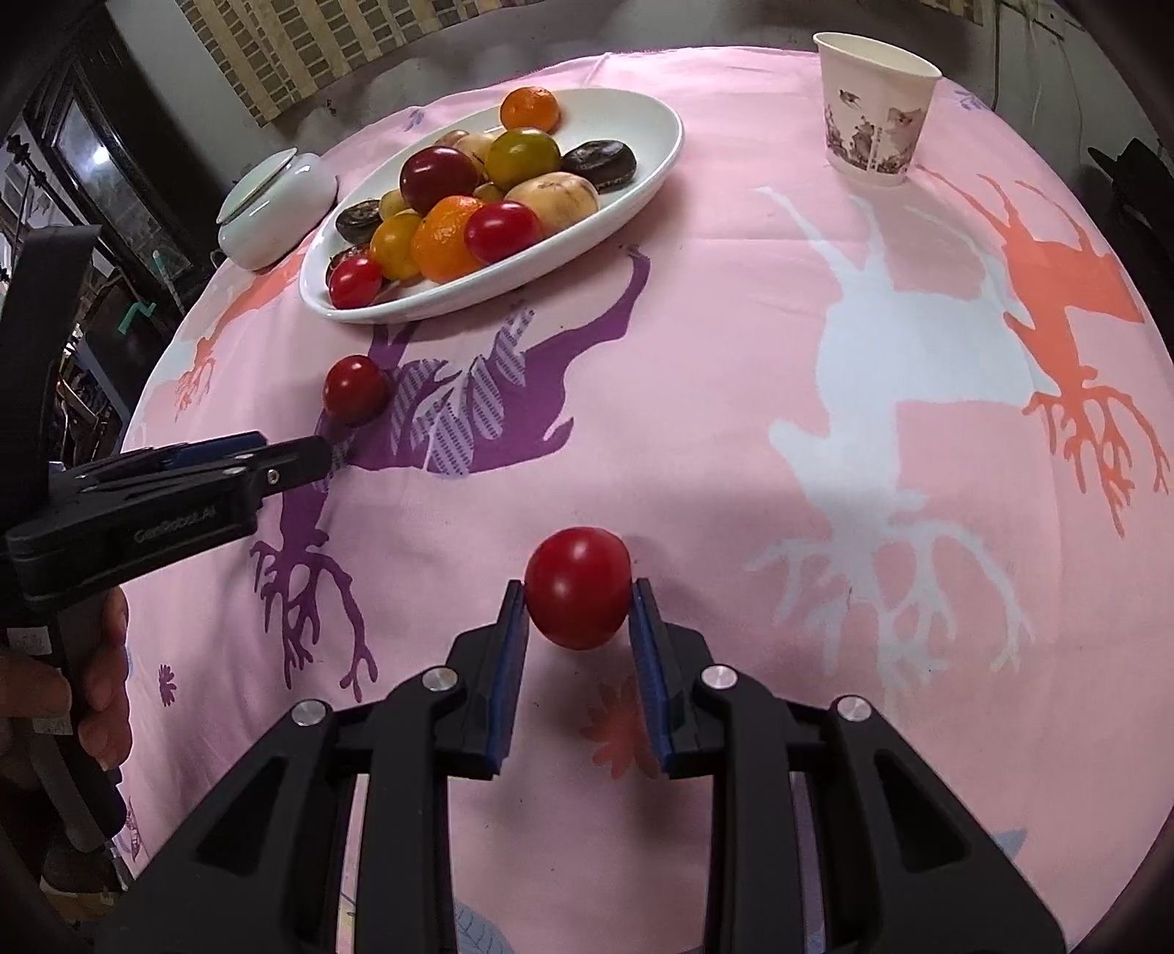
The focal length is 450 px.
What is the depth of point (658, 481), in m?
0.148
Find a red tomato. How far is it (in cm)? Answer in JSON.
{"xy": [577, 599], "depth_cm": 10.8}
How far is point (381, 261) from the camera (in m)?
0.202
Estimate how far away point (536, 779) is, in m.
0.120
